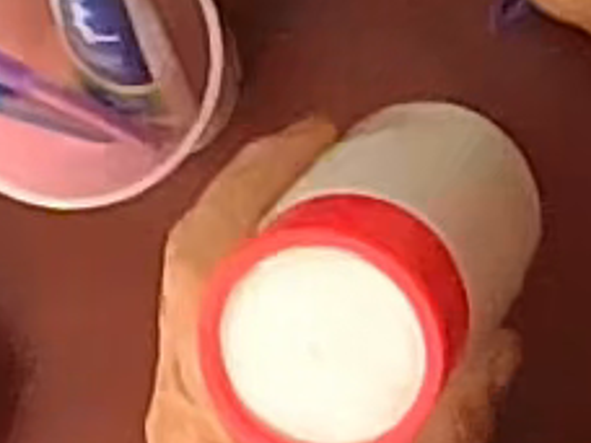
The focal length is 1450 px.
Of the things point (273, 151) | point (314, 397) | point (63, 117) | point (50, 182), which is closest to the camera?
point (314, 397)

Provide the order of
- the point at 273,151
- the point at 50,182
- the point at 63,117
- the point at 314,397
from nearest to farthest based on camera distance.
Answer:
1. the point at 314,397
2. the point at 273,151
3. the point at 63,117
4. the point at 50,182

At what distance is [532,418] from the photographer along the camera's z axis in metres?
0.588

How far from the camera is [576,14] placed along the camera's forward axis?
0.462 meters

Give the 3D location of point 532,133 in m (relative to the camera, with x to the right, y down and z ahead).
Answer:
(0.094, -0.035, 0.575)

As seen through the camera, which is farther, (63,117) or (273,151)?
(63,117)

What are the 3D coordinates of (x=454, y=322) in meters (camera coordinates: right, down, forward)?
(0.039, 0.025, 0.354)

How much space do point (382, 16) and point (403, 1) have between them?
10 mm

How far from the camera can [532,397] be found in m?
0.587

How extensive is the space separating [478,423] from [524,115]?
21.7 cm

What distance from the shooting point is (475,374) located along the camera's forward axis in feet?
1.247

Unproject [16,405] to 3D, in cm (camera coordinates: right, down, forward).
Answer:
(-11.5, 7.6, 60.3)

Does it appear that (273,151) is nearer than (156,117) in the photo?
Yes

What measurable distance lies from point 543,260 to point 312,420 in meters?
0.267

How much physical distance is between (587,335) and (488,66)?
4.51 inches

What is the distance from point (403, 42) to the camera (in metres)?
0.581

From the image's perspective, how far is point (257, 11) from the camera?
58.1cm

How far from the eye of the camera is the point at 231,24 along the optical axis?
579mm

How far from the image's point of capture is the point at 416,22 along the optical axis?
0.579 meters

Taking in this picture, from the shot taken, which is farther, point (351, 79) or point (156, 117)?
point (351, 79)

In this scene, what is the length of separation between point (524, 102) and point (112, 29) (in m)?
0.192

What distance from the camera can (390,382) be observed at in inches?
12.93

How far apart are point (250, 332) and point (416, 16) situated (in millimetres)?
273
